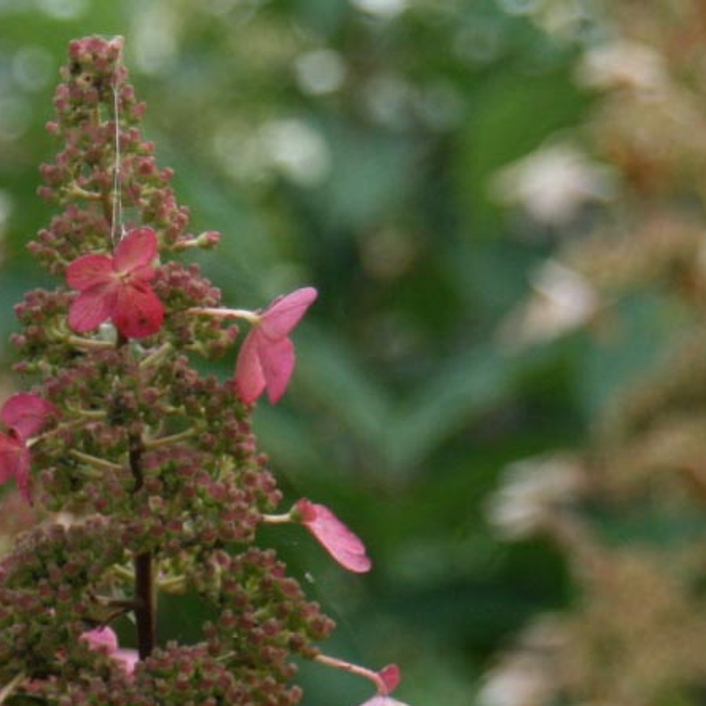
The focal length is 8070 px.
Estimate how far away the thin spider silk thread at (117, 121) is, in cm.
145.7
